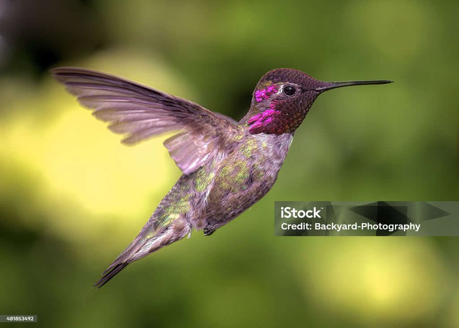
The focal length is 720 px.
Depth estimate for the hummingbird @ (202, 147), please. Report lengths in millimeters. 178 mm.
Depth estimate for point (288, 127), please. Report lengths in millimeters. 173 mm.
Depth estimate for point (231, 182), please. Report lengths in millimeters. 179 mm.
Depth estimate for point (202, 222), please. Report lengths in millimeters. 183 mm.
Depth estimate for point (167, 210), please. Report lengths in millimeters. 198 mm.
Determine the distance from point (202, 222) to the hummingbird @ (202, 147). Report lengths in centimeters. 1.9 cm.
